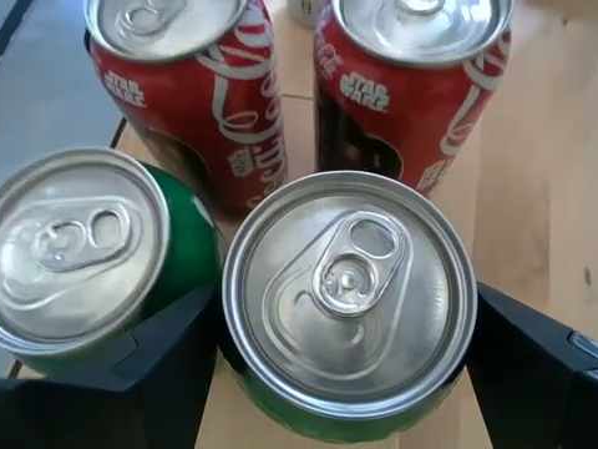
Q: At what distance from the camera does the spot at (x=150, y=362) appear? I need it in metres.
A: 0.067 m.
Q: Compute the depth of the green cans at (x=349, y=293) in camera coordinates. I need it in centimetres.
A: Its depth is about 8.9 cm.
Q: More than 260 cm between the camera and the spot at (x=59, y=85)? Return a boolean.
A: false
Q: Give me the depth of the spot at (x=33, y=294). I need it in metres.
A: The spot at (x=33, y=294) sits about 0.093 m away.
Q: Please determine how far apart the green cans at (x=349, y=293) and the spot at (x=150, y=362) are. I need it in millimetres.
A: approx 43 mm
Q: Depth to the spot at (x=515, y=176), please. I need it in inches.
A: It's roughly 11.2 in from the lens.
